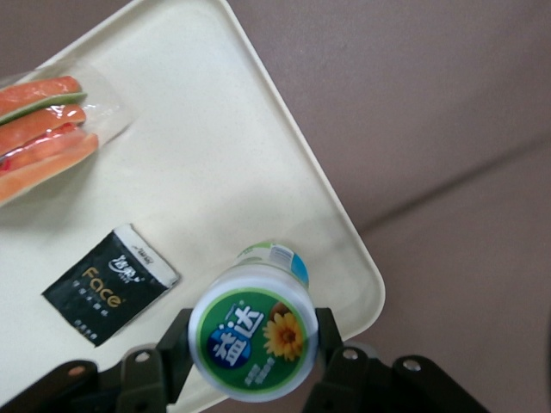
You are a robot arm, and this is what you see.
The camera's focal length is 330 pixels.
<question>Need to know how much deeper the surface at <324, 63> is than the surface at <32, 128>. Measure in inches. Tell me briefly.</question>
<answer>By about 1.2 inches.</answer>
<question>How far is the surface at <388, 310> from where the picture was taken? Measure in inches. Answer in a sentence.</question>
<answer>It's about 9.7 inches away.</answer>
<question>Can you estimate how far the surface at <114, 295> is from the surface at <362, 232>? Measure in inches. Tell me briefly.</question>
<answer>About 6.9 inches.</answer>
